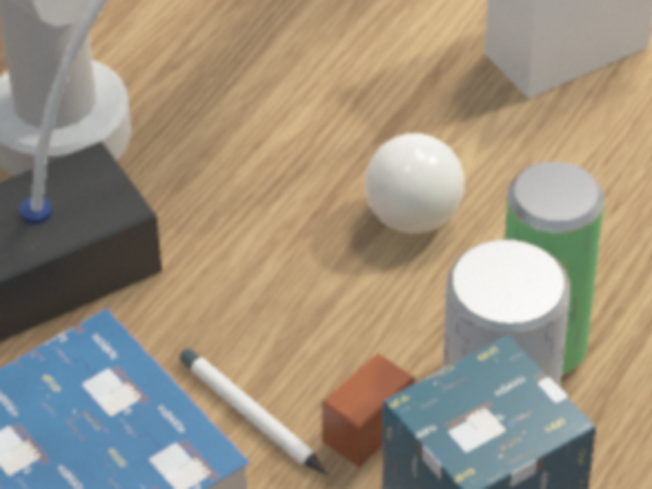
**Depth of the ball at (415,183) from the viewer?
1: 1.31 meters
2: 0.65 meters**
1

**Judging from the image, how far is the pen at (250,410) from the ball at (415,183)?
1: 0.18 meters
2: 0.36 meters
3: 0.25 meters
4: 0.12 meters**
1

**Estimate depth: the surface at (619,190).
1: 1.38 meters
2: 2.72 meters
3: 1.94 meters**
1

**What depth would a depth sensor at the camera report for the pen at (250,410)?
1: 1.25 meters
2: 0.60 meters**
1

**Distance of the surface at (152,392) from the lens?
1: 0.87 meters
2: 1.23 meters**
2

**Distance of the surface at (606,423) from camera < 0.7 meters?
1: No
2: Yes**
1

